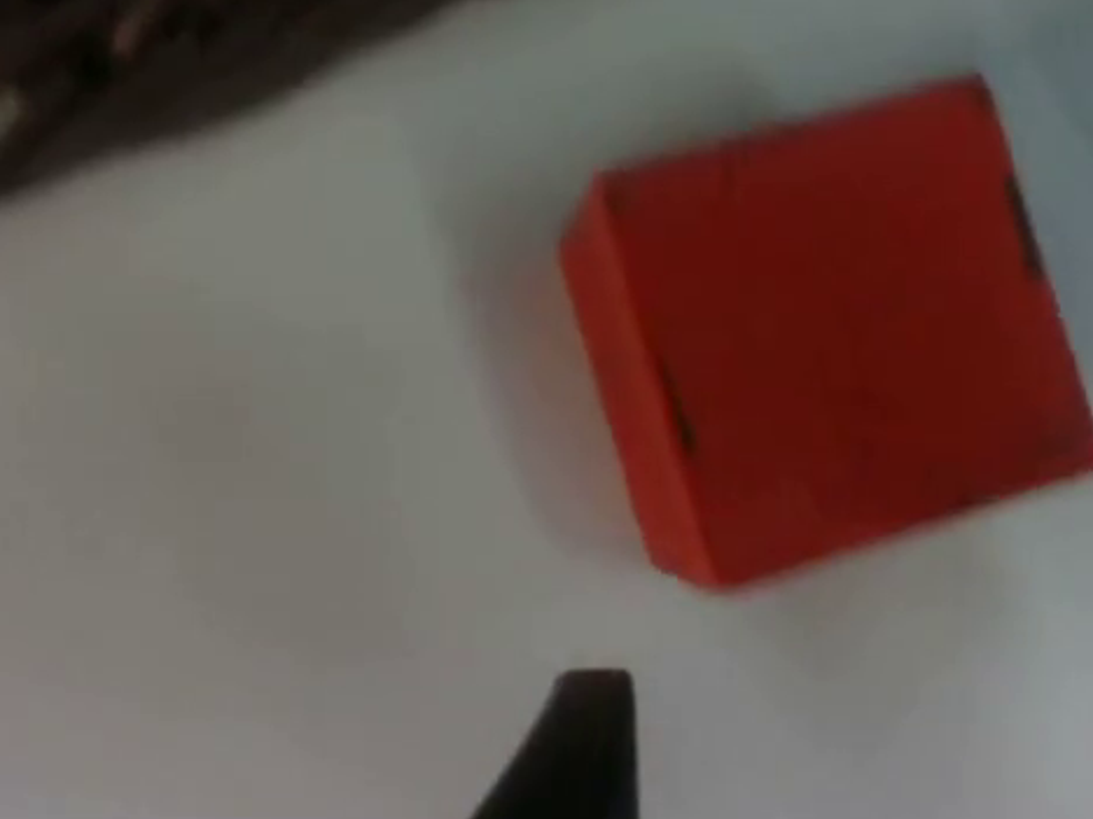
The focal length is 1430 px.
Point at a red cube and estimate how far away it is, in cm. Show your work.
Location: (827, 327)
Edge pixels: (758, 131), (887, 538)
Apparent size = √((887 - 758)² + (538 - 131)²) = 427 px
Real size ≈ 4.9 cm
Distance from the camera = focal length · real size / apparent size = 1430 · 4.9 / 427 = 16.4 cm
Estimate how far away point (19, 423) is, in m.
0.196
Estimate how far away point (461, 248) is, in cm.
20.7
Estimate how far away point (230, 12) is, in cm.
14.3
